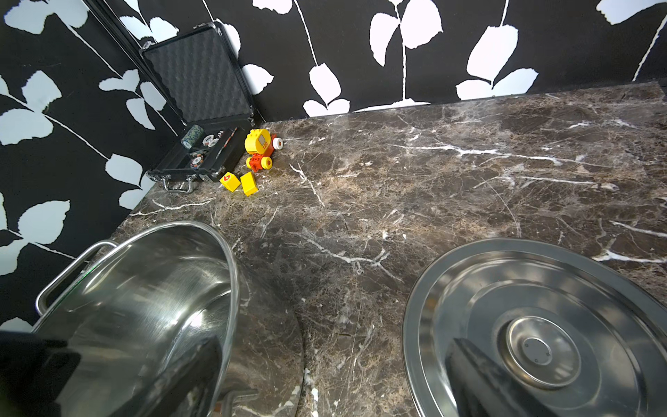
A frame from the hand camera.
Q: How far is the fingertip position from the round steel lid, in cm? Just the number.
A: 28.4
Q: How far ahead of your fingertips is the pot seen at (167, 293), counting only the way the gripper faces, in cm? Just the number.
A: 17.8
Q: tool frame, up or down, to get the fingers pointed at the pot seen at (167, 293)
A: down
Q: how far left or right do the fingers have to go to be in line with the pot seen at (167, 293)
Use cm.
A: left: 22.6
